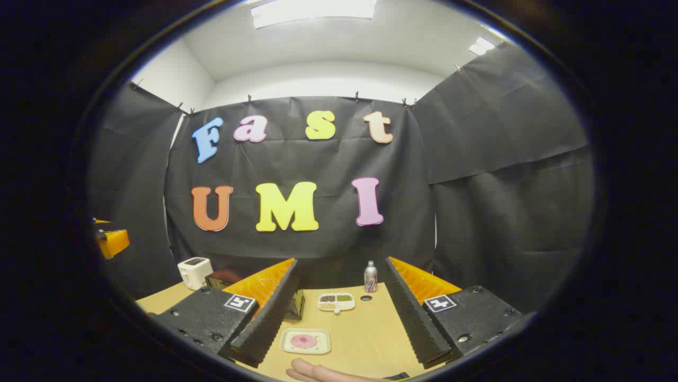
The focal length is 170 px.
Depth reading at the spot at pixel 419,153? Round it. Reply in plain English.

In camera coordinates, the spot at pixel 419,153 has a depth of 102 centimeters.

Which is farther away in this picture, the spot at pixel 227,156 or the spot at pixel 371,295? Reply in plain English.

Of the pair the spot at pixel 227,156 and the spot at pixel 371,295, the one farther out is the spot at pixel 227,156.

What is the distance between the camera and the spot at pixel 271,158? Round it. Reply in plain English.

The spot at pixel 271,158 has a depth from the camera of 94 centimeters.

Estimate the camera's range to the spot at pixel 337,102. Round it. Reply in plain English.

The scene depth at the spot at pixel 337,102 is 105 centimeters.

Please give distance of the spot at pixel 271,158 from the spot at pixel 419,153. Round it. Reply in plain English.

The distance from the spot at pixel 271,158 to the spot at pixel 419,153 is 94 centimeters.

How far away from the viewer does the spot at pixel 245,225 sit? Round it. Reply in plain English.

The spot at pixel 245,225 appears at a camera distance of 85 centimeters.

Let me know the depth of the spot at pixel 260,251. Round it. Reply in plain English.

The spot at pixel 260,251 has a depth from the camera of 85 centimeters.

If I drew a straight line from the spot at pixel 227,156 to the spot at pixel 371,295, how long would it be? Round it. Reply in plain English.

The straight-line distance between the spot at pixel 227,156 and the spot at pixel 371,295 is 120 centimeters.

